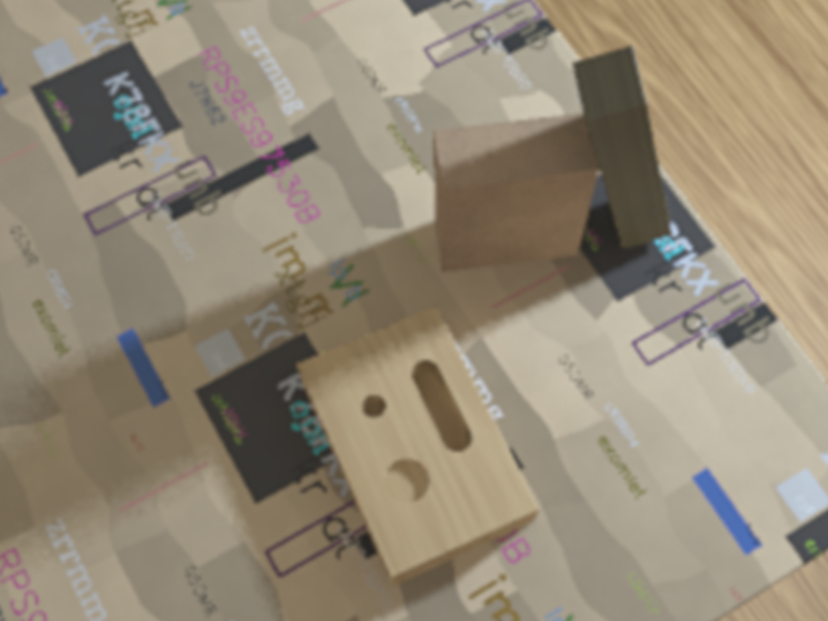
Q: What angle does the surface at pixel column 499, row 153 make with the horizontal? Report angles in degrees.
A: 0
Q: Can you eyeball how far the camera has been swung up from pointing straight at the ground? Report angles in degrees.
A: 24
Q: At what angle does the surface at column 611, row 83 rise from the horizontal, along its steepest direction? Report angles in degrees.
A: 16
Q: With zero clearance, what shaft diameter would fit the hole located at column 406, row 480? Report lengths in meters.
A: 0.03
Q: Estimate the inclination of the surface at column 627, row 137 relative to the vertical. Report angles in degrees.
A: 0
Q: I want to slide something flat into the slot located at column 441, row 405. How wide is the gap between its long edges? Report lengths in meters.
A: 0.02
